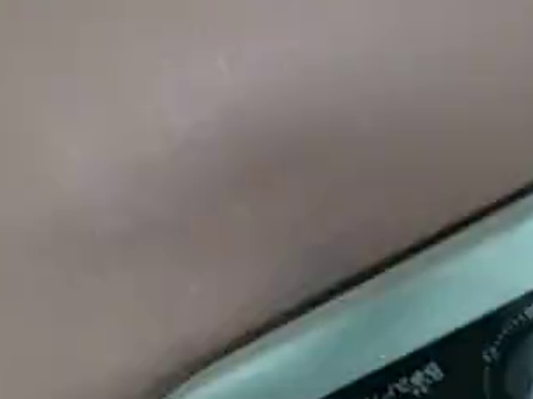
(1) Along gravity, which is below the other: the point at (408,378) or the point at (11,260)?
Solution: point at (11,260)
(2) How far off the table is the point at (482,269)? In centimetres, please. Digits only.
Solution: 5.5
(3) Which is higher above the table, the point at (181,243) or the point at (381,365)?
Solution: point at (381,365)
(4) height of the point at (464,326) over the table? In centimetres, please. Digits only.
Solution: 5.6
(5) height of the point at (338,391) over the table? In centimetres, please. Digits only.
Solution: 5.5
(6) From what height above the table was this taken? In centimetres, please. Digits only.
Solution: 22.3
